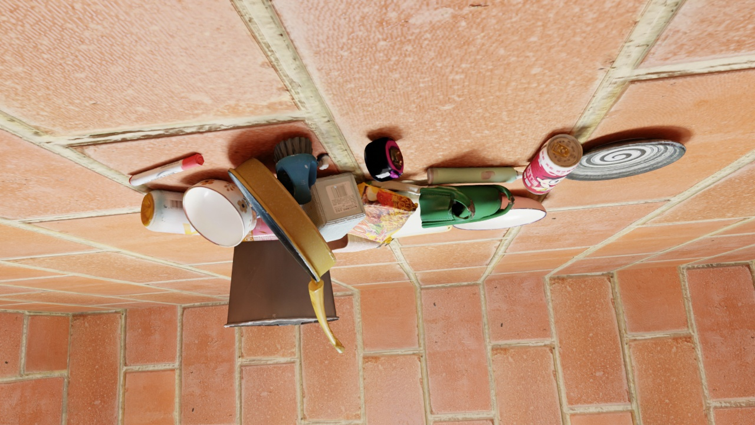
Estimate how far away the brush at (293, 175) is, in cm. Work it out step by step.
Edge pixels: (292, 137), (302, 204)
Actual size across the line of sight: about 9.2 cm
Apparent size = sqrt((302 - 292)^2 + (204 - 137)^2) = 68 px
Focal length: about 540 px
Distance from the camera = focal length * actual size / apparent size = 540 * 9.2 / 68 = 73.1 cm
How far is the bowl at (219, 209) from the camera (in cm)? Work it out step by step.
Edge pixels: (197, 183), (238, 245)
Actual size across the line of sight: about 11.7 cm
Apparent size = sqrt((238 - 197)^2 + (245 - 183)^2) = 74 px
Distance from the camera = focal length * actual size / apparent size = 540 * 11.7 / 74 = 85.4 cm
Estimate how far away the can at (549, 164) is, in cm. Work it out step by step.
Edge pixels: (525, 187), (577, 139)
Actual size across the line of sight: about 10.3 cm
Apparent size = sqrt((577 - 525)^2 + (187 - 139)^2) = 71 px
Distance from the camera = focal length * actual size / apparent size = 540 * 10.3 / 71 = 78.3 cm
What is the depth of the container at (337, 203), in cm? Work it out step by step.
Edge pixels: (317, 178), (352, 228)
Actual size across the line of sight: about 9.8 cm
Apparent size = sqrt((352 - 317)^2 + (228 - 178)^2) = 61 px
Distance from the camera = focal length * actual size / apparent size = 540 * 9.8 / 61 = 86.8 cm
